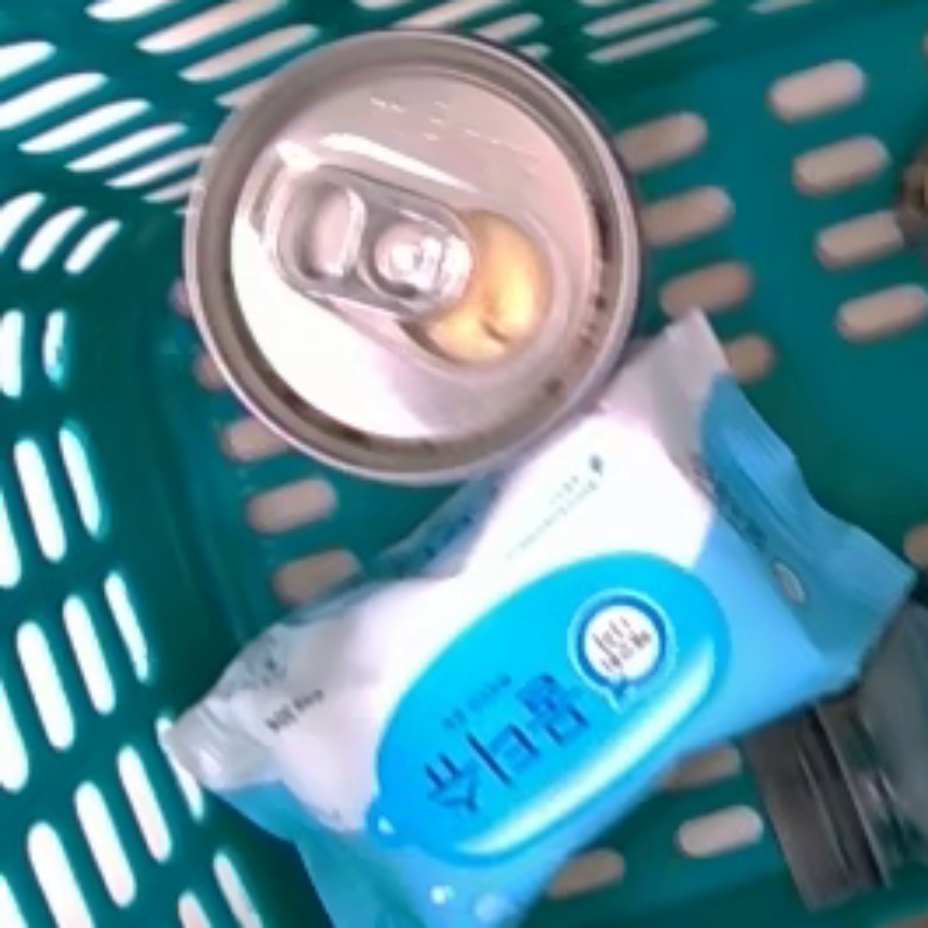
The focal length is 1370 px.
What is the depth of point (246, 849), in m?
0.31
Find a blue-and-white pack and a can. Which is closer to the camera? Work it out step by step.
Blue-and-white pack: pixel (642, 593), depth ≈ 26.9 cm
Can: pixel (407, 215), depth ≈ 16.4 cm
Depths: 16.4 < 26.9
Closer to the camera: can
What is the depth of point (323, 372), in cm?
16.7
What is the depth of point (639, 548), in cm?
26.9
